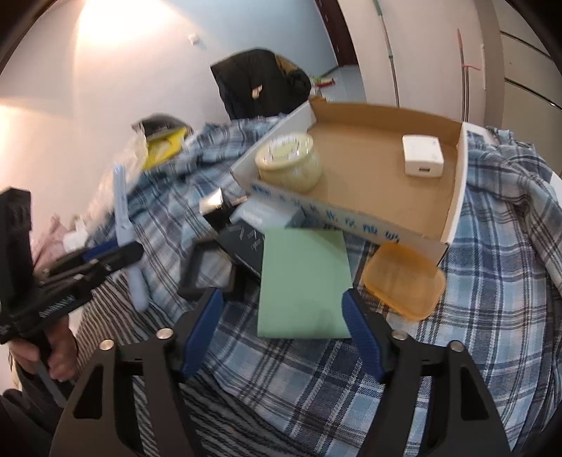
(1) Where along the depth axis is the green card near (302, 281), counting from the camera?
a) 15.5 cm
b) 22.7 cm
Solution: a
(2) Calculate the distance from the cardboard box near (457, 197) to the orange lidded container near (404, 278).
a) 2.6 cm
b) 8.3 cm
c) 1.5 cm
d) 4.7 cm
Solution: b
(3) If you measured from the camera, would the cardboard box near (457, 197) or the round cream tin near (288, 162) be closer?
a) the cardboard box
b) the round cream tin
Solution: a
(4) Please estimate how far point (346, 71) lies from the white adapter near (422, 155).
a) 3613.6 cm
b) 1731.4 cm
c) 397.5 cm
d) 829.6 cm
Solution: c
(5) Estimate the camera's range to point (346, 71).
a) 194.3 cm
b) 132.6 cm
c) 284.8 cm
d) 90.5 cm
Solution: c
